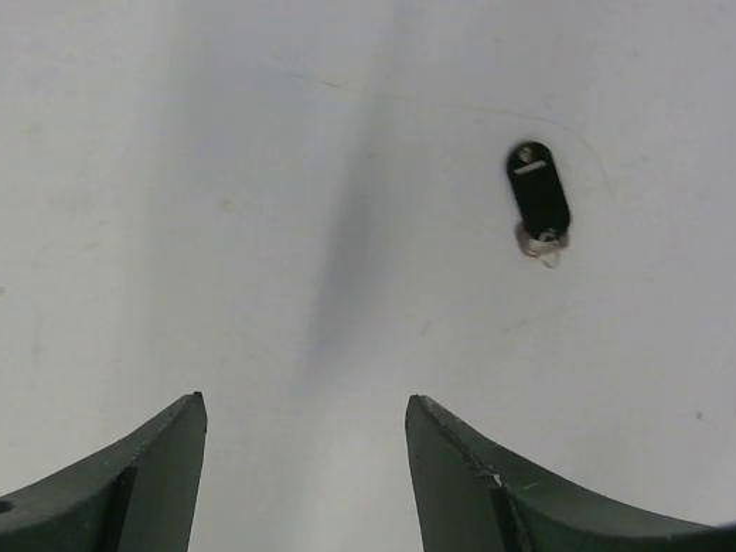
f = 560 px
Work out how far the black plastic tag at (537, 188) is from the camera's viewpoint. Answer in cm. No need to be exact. It's about 27 centimetres away.
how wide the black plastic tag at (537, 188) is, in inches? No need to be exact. roughly 1 inch
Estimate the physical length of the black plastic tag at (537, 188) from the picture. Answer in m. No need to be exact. Roughly 0.05 metres at its longest.
